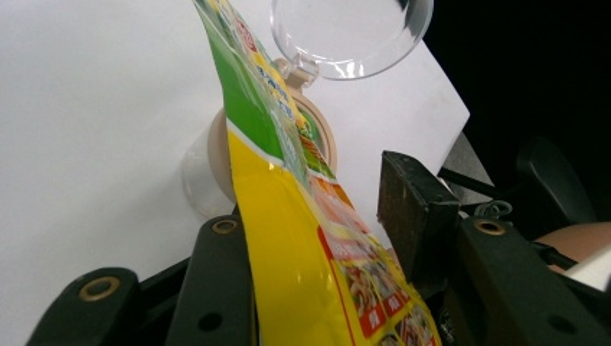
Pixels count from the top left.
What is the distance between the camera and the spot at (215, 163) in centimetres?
17.0 cm
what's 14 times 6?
it's 84
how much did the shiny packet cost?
can't tell from the photo
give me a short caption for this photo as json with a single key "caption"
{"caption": "a gripper with a colorful packet above an open clear container"}
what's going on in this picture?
a black gripper is around a shiny yellow and green packet, with a clear container with a tan rim and its open lid behind it on a white surface.
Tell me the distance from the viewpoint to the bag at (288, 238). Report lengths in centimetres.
6.4 cm
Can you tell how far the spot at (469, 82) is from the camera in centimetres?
107.0 cm
